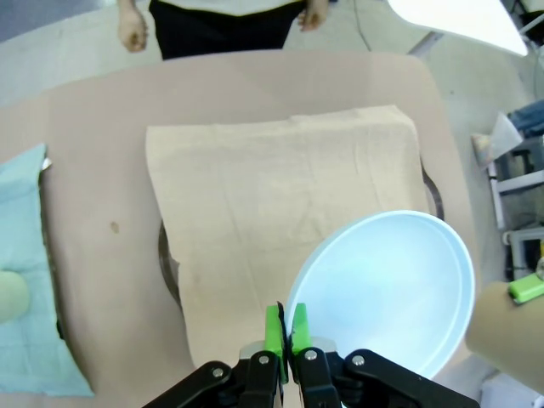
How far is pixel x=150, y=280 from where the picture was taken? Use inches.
The estimated depth of pixel x=150, y=280 from the camera is 14.7 in.

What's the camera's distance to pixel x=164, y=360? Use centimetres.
The distance from the camera to pixel x=164, y=360 is 36.8 cm.

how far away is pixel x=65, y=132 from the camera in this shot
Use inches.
The camera is separated from pixel x=65, y=132 by 13.9 in.

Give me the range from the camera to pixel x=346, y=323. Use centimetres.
Pixel x=346, y=323 lies at roughly 15.9 cm from the camera.

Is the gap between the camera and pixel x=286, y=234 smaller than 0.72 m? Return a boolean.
true

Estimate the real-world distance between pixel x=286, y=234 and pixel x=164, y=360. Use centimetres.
As the crow flies, pixel x=286, y=234 to pixel x=164, y=360 is 24.2 cm.

